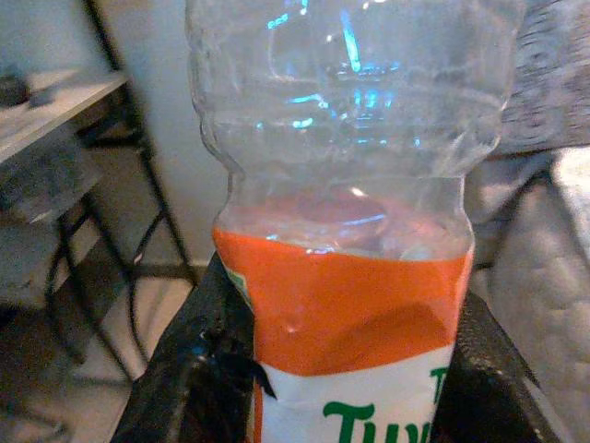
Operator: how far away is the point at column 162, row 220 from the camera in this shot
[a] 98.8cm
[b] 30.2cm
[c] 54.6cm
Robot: a
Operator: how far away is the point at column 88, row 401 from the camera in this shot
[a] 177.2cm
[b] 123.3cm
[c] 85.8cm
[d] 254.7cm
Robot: c
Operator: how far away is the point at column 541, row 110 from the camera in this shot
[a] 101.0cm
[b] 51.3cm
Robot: b
